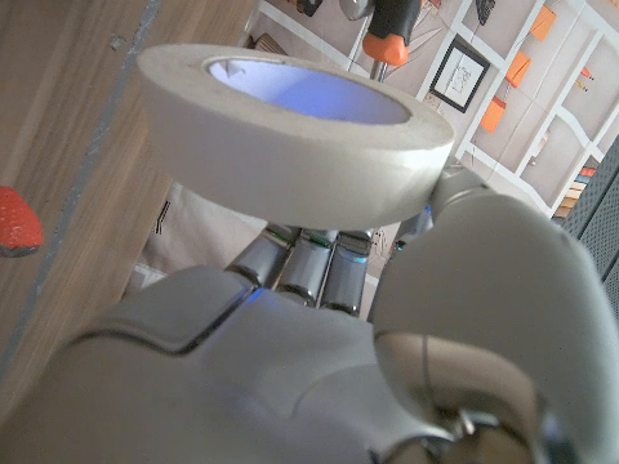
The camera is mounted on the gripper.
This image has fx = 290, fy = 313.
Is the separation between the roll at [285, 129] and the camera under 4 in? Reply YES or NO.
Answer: YES.
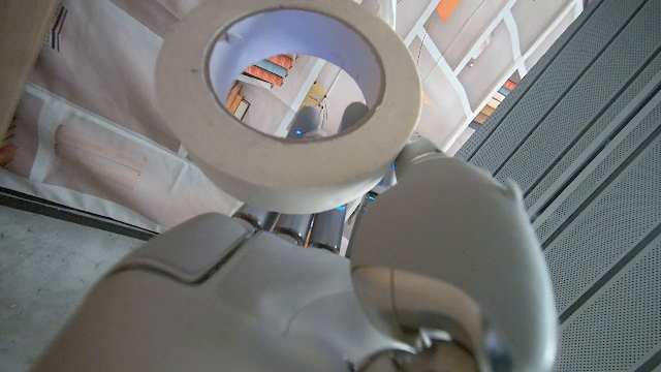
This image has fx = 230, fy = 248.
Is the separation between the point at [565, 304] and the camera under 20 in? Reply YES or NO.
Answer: NO.
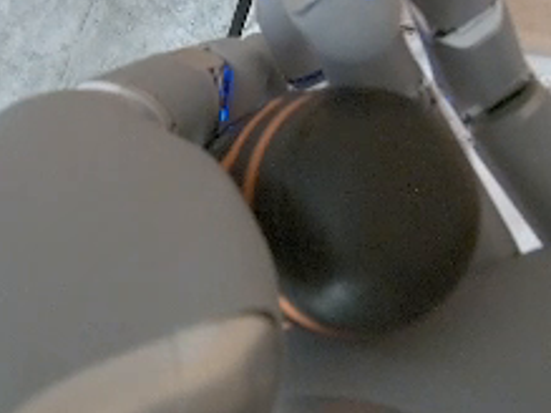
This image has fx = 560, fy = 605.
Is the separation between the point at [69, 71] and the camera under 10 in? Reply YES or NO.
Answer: NO.
